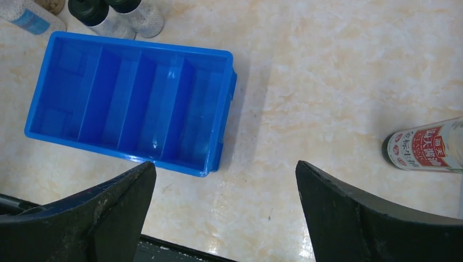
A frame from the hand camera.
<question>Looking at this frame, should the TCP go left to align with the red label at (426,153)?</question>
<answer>no</answer>
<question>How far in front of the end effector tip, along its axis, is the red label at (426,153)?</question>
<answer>roughly 3.1 in</answer>
